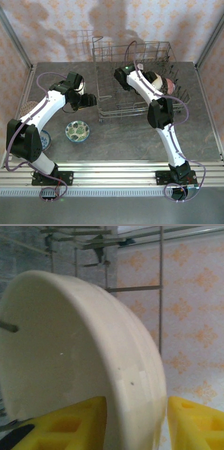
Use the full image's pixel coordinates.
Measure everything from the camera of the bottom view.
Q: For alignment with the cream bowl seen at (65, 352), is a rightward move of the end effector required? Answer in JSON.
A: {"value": false}
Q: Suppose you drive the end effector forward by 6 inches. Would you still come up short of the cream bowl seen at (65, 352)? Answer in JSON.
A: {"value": false}
